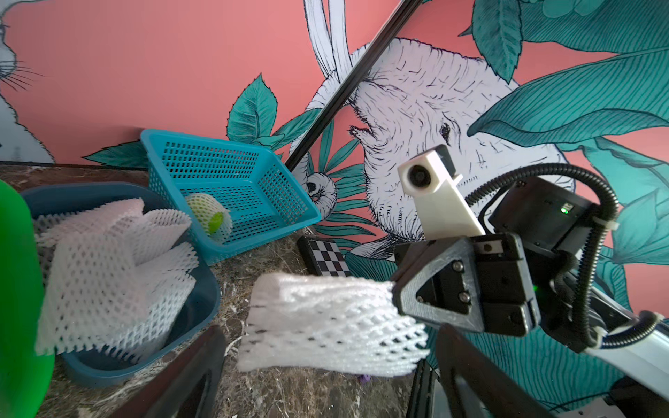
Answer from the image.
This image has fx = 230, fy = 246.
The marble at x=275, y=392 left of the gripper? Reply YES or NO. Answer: YES
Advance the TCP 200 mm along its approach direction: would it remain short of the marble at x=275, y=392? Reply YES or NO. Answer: NO
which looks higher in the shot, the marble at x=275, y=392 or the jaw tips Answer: the jaw tips
